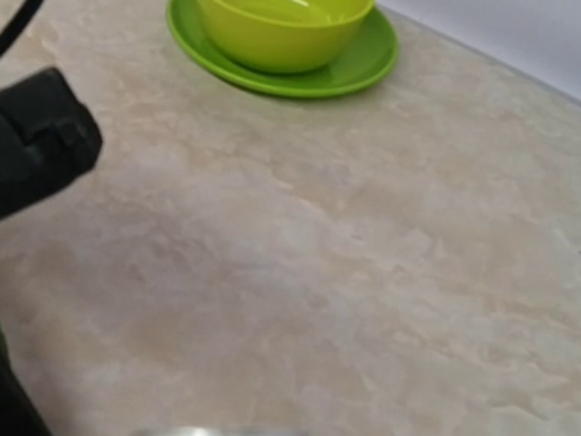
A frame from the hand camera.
1. Of the two, point (100, 113) and point (558, 52), which is closest to the camera?
Point (100, 113).
2. Which has more distance from the camera: point (254, 297) or point (228, 92)?
Point (228, 92).
3. Looking at this photo, would you say point (266, 141) is nearer to the camera than point (90, 299)?
No.
4. what's the real distance point (100, 113) to point (228, 92)
I need it in centimeters.
8.0 centimetres.
5. Range to point (72, 256)? I need it in centimeters.
34.8 centimetres.
